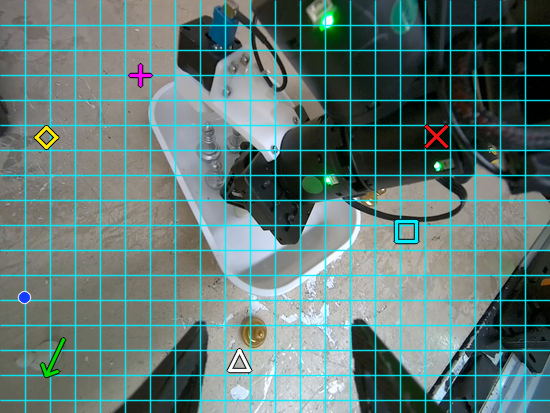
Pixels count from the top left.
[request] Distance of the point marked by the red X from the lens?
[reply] 10.3 centimetres
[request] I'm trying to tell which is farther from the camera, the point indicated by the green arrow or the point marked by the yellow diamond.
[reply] The point marked by the yellow diamond
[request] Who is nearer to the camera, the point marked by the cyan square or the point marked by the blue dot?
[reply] The point marked by the blue dot
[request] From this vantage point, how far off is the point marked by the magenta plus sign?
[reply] 33.4 centimetres
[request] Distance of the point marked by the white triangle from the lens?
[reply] 23.4 centimetres
